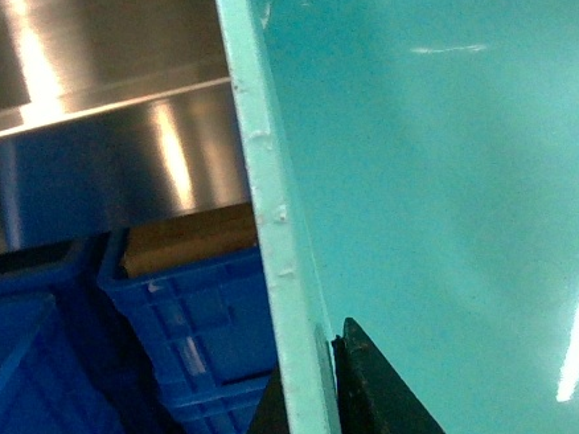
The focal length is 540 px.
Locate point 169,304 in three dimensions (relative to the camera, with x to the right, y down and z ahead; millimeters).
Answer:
(-112, 83, 500)

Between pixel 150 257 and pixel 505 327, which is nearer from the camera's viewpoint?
pixel 505 327

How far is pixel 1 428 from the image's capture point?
391 mm

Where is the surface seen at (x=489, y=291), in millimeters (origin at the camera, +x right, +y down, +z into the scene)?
(58, 22, 157)

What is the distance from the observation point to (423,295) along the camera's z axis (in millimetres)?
157

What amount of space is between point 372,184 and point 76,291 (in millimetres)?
443

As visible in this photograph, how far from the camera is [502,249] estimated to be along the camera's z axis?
0.521ft

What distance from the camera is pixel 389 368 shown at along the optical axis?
82 millimetres

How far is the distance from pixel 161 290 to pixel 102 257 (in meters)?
0.121

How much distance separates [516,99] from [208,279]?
367 mm

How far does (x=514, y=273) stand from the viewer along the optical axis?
157 millimetres

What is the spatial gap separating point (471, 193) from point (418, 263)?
2.6cm

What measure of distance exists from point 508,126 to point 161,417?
0.589 meters

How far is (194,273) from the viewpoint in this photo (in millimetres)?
486

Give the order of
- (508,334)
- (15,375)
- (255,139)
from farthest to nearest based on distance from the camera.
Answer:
(15,375) → (508,334) → (255,139)

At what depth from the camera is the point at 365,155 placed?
0.543 feet

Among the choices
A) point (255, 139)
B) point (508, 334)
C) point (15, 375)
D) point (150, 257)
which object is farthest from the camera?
point (150, 257)

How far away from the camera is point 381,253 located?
0.523 ft

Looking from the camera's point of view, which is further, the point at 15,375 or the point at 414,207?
the point at 15,375

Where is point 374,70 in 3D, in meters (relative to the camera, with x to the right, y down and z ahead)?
(0.027, -0.046, 0.168)

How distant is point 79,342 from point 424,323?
47.4 centimetres

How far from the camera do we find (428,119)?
6.47 inches
